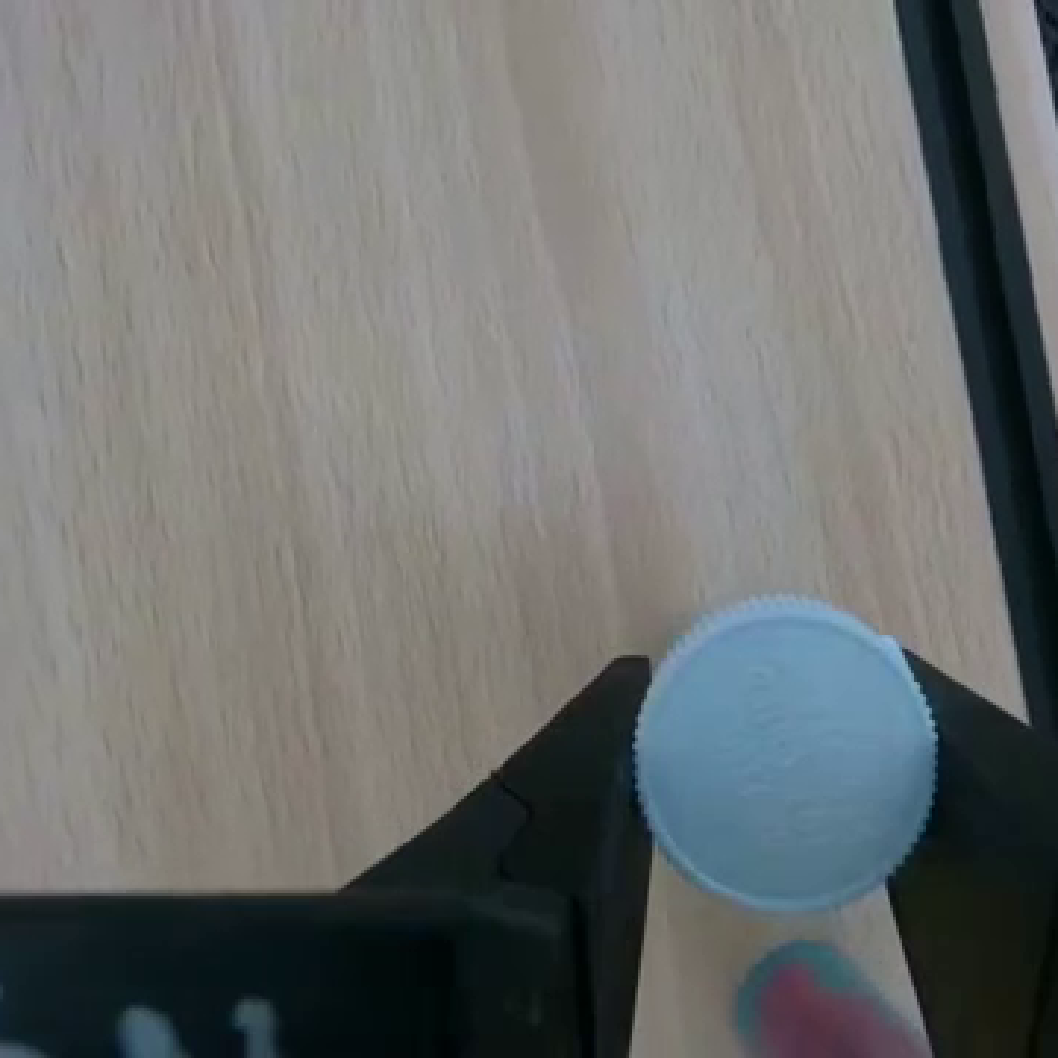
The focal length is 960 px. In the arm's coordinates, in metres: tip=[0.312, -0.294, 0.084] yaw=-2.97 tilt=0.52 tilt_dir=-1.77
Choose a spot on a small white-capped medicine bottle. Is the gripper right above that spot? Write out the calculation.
Small white-capped medicine bottle: at (789, 753)
Where the gripper would land: (746, 695)
Error right in the picture ≈ -0.005 m (measured in the arm's xy plane; from this camera angle, the point appears right of the landing spot)
Error up in the picture ≈ -0.004 m
Picture right, in the arm's axes = (cos(yaw), sin(yaw)) = (cos(-2.97), sin(-2.97)) = (-0.985, -0.171)
Picture up, in the arm's axes = (-sin(yaw), cos(yaw)) = (0.171, -0.985)
Move = error right × picture right + error up × picture up = -0.005 × (-0.985, -0.171) + (-0.004) × (0.171, -0.985) = (0.004, 0.005) m
Target = tip + move = (0.312, -0.294) + (0.004, 0.005) = (0.316, -0.289) m
Length of the move = √(0.004² + 0.005²) = 0.006 m
Lined up (within 0.02 m)? 0.006 < 0.02, so yes
